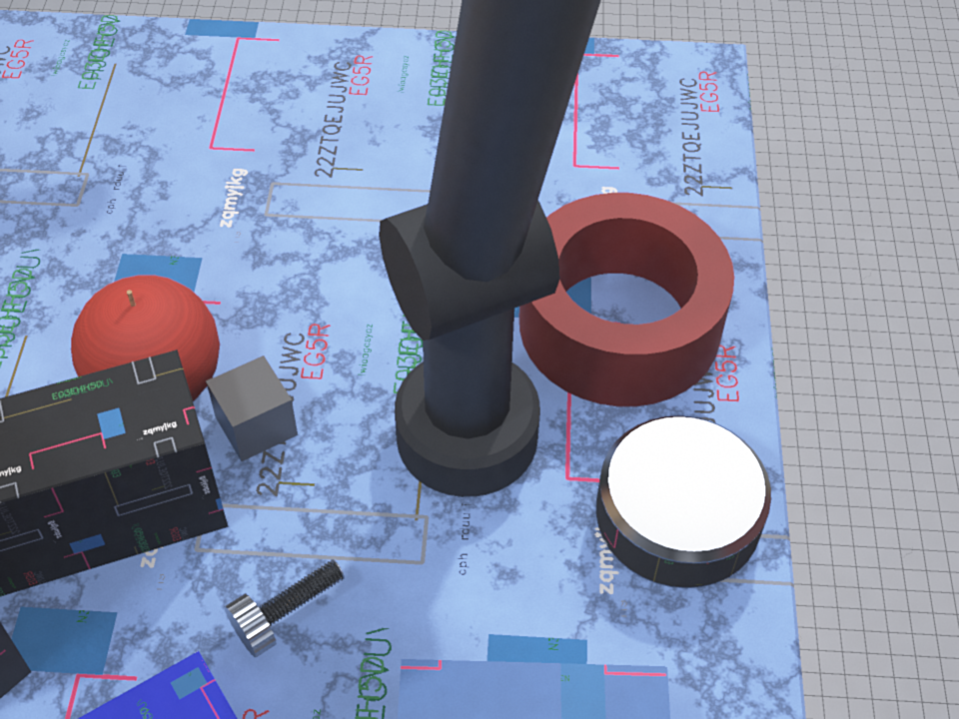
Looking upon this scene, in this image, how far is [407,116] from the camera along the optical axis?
872 millimetres

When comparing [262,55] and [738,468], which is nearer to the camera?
[738,468]

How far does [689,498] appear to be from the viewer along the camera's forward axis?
0.662 metres

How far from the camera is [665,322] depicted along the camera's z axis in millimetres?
712

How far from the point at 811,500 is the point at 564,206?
827 millimetres

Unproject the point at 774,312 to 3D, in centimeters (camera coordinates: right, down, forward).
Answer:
(35.9, -5.8, 164.4)

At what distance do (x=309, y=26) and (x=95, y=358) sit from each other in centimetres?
34.1

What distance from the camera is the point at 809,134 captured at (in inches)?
72.02

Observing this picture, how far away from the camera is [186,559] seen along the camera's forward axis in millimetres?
679

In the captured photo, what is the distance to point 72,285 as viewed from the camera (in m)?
0.785

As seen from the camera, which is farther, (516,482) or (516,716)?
(516,482)

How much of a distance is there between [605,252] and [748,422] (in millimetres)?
129

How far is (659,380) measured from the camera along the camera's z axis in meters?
0.721

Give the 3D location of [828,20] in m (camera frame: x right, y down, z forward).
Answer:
(0.510, -0.495, 1.972)

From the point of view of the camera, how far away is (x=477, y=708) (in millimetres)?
601

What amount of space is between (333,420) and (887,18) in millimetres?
1514

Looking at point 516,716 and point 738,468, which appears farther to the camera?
point 738,468
